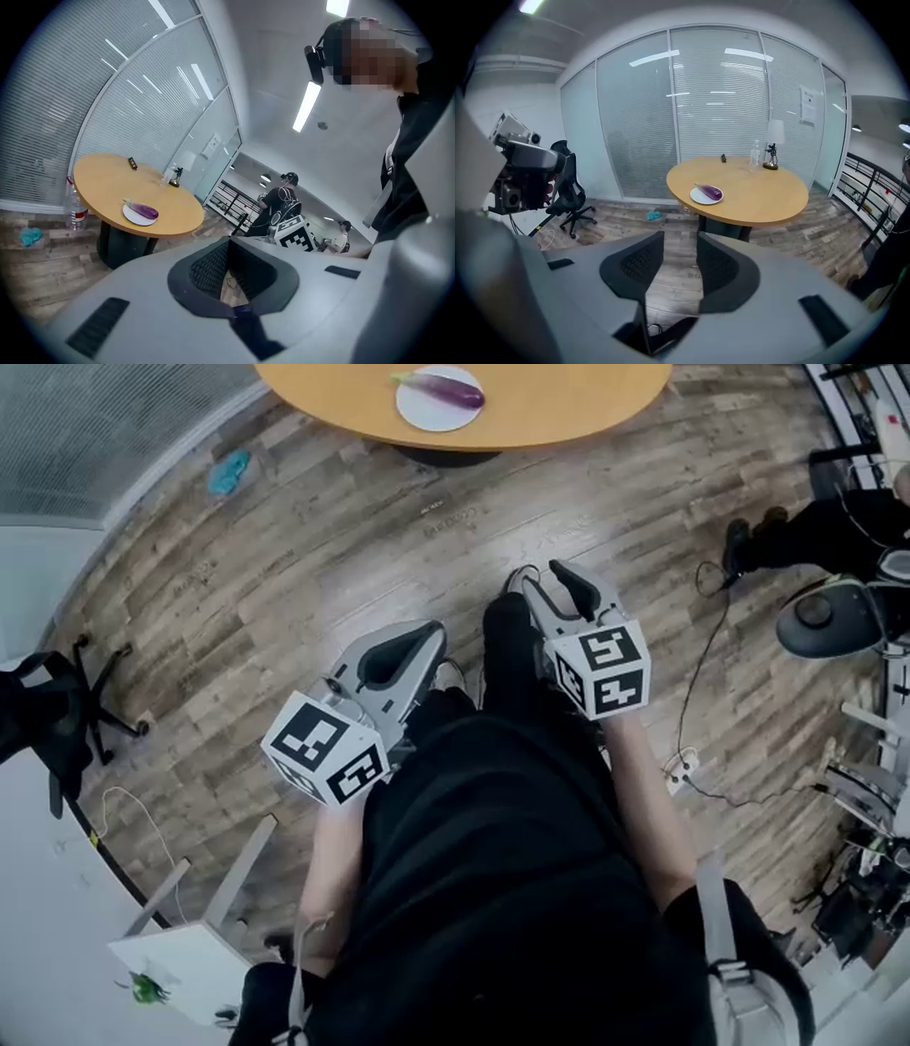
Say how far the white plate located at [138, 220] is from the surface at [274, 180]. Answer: 4.31 m.
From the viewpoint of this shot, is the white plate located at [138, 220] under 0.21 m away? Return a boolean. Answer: False
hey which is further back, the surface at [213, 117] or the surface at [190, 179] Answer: The surface at [190, 179].
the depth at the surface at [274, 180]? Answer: 4.06 m.
